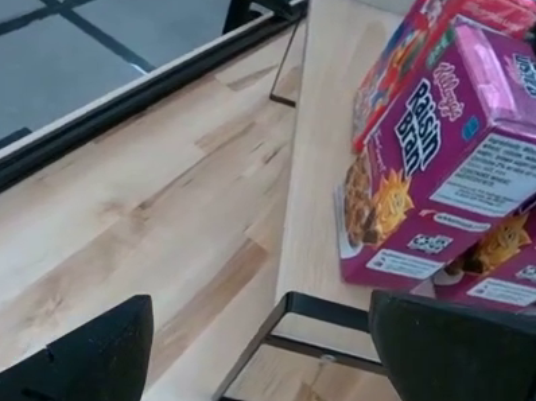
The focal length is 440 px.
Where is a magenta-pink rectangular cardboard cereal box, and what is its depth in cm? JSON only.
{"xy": [474, 139], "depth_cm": 16.3}
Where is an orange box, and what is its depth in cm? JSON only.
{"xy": [501, 11], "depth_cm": 20.7}
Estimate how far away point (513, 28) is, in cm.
20.9
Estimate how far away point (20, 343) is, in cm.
32.8
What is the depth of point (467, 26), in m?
0.192
